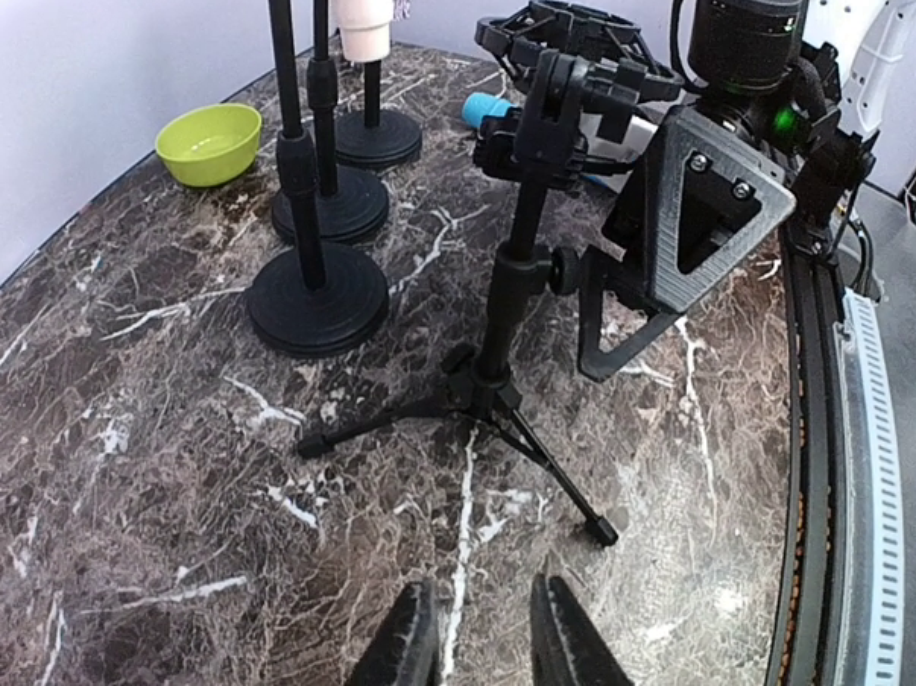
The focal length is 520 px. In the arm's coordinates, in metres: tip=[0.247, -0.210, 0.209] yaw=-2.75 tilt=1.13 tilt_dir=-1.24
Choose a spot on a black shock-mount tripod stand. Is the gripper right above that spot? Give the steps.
Black shock-mount tripod stand: at (535, 147)
Going straight down, the gripper lands at: (438, 660)
Offset right in the image ≈ 0.019 m
Offset up in the image ≈ 0.146 m
Image right, in the arm's axes = (cos(yaw), sin(yaw)) = (cos(-2.75), sin(-2.75)) = (-0.924, -0.382)
Image up, in the arm's axes = (-sin(yaw), cos(yaw)) = (0.382, -0.924)
Move = offset right × image right + offset up × image up = 0.019 × (-0.924, -0.382) + 0.146 × (0.382, -0.924) = (0.038, -0.142) m
New position = tip + move = (0.247, -0.210) + (0.038, -0.142) = (0.285, -0.352) m
Distance to move = √(0.038² + (-0.142)²) = 0.147 m
Lined up (within 0.02 m)? 0.147 ≥ 0.02, so no
